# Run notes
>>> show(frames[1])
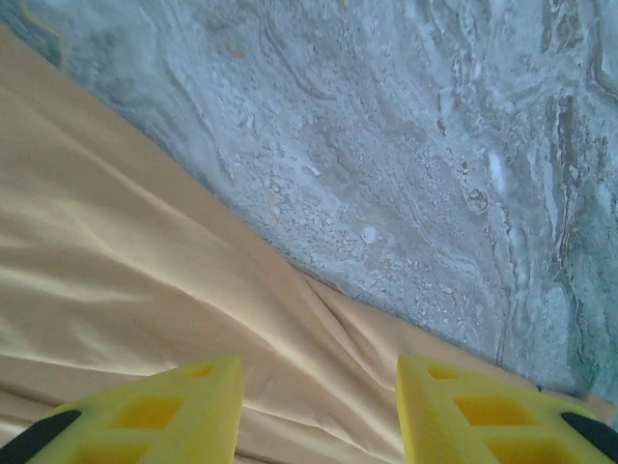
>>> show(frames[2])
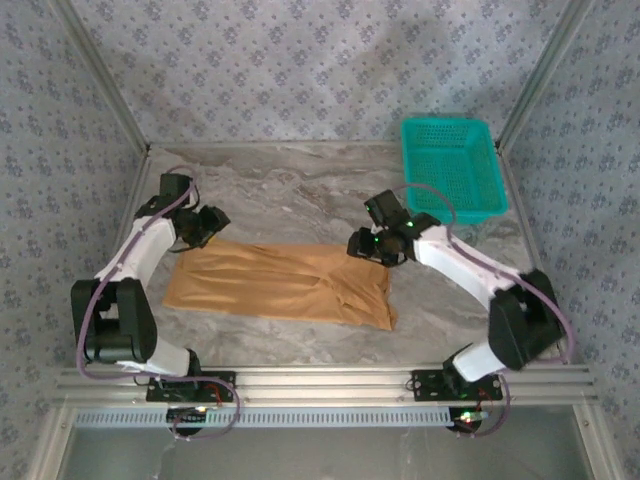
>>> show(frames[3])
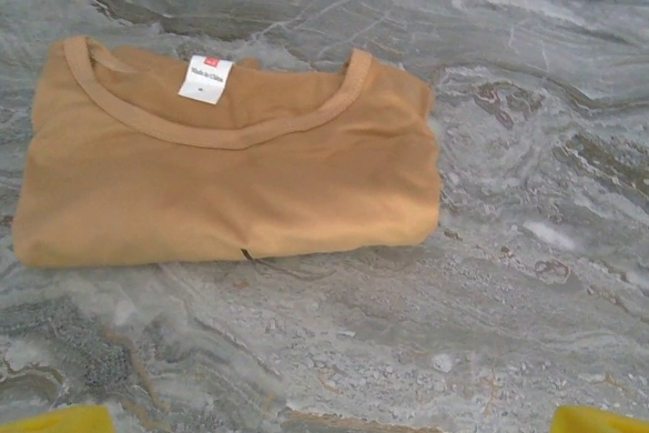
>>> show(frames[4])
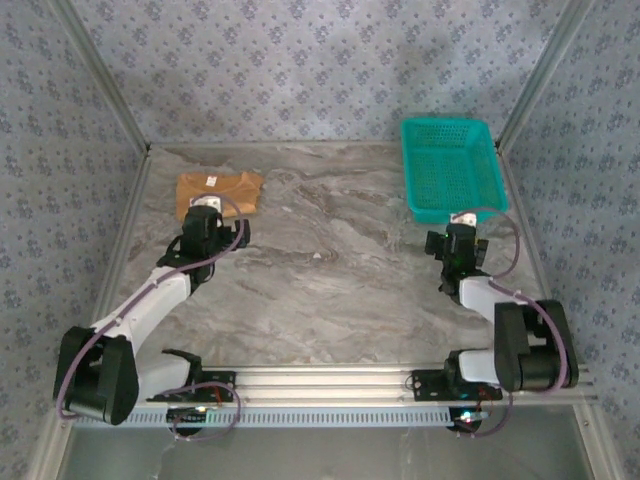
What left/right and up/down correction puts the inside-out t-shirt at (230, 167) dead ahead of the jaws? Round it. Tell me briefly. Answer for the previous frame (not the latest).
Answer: Jog 0.06 m left and 0.01 m up.
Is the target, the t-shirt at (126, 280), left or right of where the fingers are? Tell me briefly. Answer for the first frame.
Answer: Left for the t-shirt at (126, 280).
